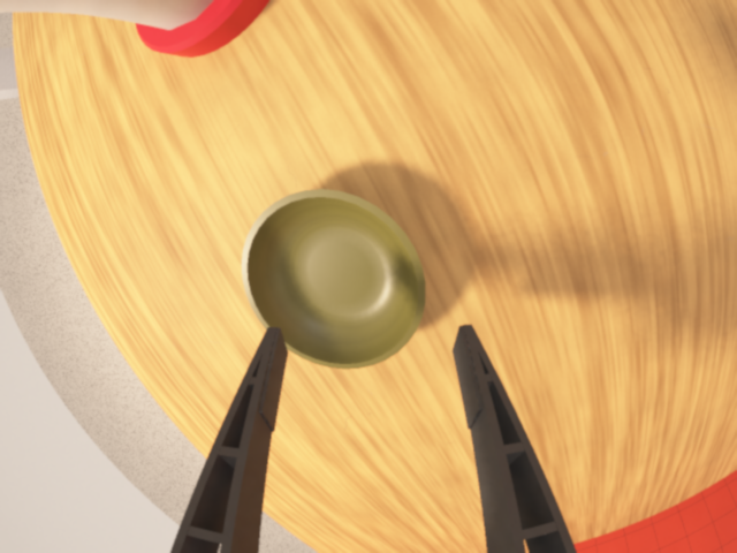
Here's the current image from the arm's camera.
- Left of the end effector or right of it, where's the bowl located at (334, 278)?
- left
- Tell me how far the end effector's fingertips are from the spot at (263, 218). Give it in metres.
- 0.066 m
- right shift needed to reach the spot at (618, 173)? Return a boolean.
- true
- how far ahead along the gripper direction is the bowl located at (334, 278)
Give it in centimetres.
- 4.2 cm
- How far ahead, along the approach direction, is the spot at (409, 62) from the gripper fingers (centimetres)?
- 6.6 cm
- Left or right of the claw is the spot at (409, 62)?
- right
